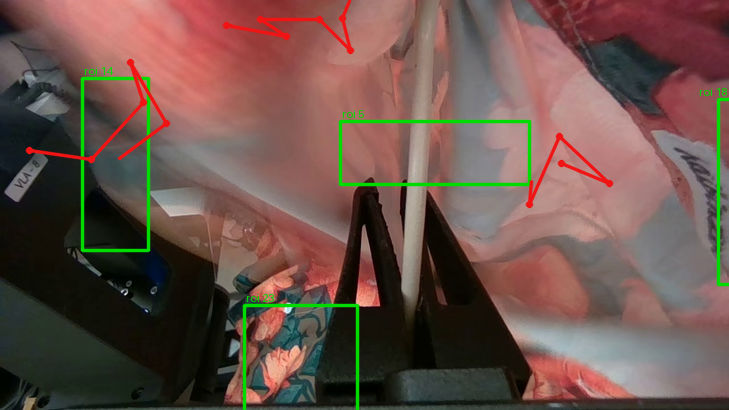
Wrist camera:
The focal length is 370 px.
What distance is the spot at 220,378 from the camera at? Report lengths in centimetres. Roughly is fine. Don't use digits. Forty-eight centimetres.
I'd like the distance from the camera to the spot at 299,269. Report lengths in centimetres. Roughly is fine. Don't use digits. Forty-two centimetres.
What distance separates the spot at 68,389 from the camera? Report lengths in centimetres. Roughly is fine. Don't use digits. Thirty-five centimetres.
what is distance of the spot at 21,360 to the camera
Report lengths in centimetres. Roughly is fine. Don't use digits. Thirty-one centimetres.
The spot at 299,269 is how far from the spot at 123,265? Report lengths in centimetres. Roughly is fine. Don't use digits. Twenty-one centimetres.
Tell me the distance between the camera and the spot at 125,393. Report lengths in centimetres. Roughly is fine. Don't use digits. Thirty-seven centimetres.
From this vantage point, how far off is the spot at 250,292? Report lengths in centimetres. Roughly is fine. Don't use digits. Forty-five centimetres.
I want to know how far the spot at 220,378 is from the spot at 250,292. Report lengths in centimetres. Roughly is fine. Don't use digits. Fourteen centimetres.
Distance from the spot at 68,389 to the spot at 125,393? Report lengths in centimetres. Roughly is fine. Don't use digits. Five centimetres.
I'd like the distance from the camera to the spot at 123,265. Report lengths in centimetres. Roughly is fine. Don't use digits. Forty-four centimetres.
